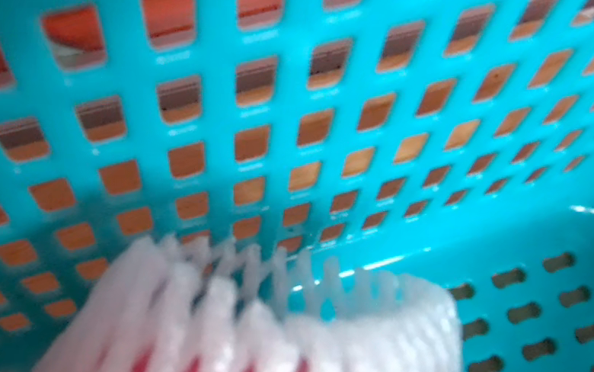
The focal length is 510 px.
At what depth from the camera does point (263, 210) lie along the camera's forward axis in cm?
10.0

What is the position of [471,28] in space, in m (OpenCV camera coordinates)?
(0.024, -0.021, 0.080)

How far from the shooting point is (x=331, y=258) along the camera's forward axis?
0.13 meters

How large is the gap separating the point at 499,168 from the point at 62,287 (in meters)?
0.10

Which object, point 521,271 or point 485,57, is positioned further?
point 521,271

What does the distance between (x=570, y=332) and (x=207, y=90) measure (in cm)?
12.3

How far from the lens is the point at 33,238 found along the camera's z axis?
7.9cm

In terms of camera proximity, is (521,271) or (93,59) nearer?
(93,59)

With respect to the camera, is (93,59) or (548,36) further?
(548,36)

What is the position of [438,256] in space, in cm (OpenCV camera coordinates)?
(3.6, 1.8, 14.5)

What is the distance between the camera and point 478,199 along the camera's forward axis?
0.14 m

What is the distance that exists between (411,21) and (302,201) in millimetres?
41

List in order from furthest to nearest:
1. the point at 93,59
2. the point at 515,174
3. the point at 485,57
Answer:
the point at 515,174, the point at 485,57, the point at 93,59

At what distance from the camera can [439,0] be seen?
71mm

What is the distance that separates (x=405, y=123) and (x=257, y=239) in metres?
0.04

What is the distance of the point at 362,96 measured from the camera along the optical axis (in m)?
0.08

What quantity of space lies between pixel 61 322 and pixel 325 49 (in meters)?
0.08

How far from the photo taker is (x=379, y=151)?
0.10 m

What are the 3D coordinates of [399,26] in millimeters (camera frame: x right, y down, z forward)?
(13, -20, 72)

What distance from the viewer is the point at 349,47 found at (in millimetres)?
73

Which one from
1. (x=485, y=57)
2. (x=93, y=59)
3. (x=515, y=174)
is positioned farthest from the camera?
(x=515, y=174)

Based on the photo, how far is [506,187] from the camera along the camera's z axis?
5.38 inches
